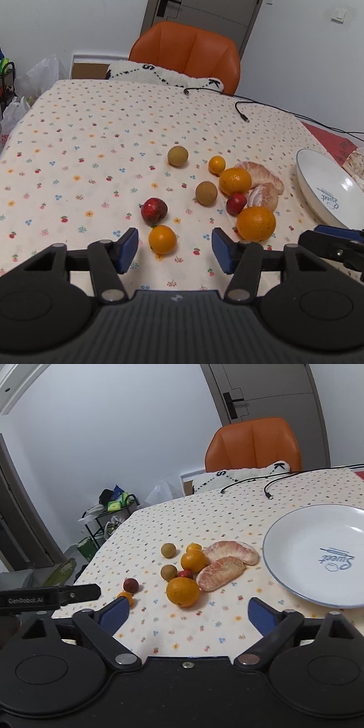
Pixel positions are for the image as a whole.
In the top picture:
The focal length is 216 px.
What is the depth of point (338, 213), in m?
0.30
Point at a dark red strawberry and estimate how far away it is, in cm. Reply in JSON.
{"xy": [154, 211], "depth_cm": 19.6}
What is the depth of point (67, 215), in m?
0.19
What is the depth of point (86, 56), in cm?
132.6
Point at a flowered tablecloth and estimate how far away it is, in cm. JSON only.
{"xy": [77, 150], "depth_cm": 25.6}
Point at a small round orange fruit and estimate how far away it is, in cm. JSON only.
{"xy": [162, 239], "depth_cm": 17.8}
